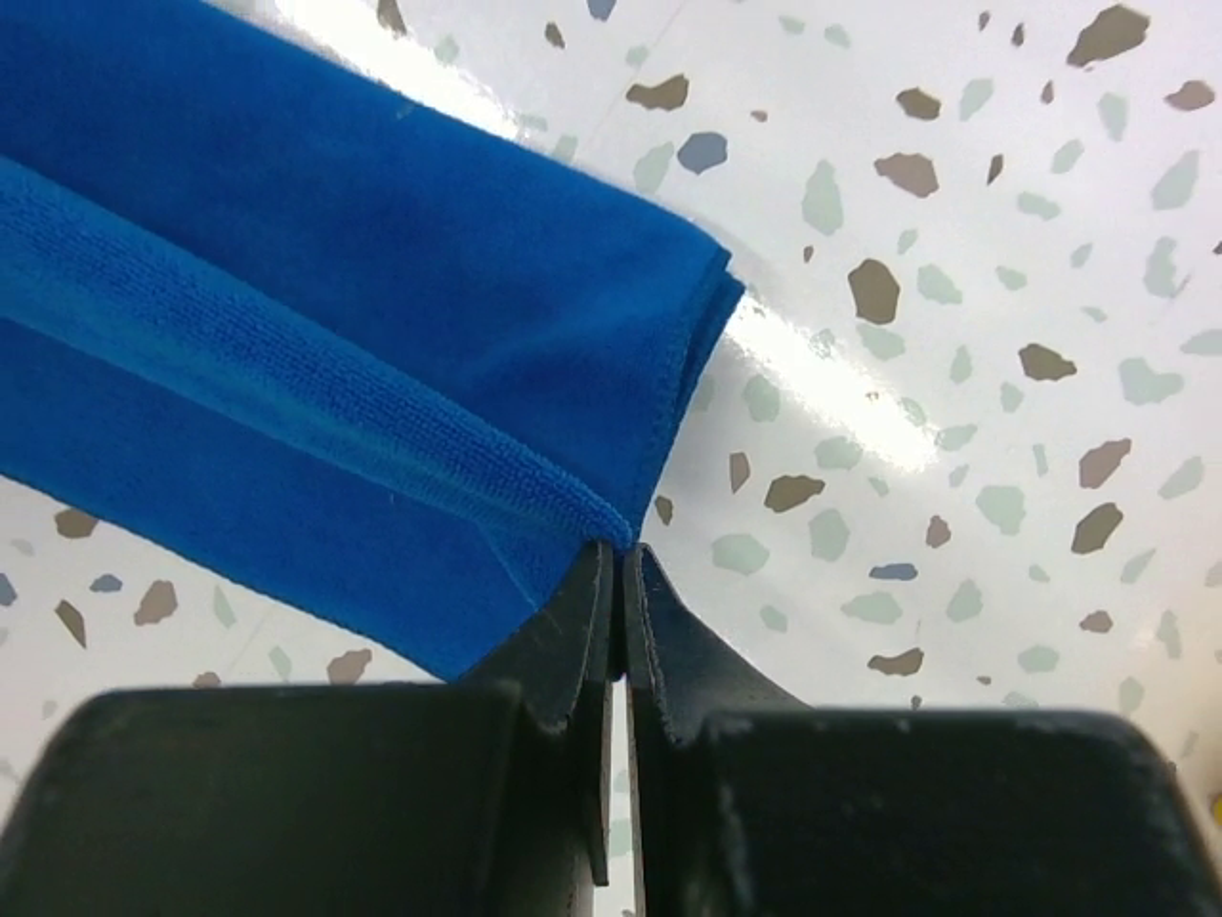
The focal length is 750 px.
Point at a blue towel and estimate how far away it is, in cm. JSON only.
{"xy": [218, 323], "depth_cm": 14.2}
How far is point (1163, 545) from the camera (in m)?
0.257
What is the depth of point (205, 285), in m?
0.141
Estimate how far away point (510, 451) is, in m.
0.146
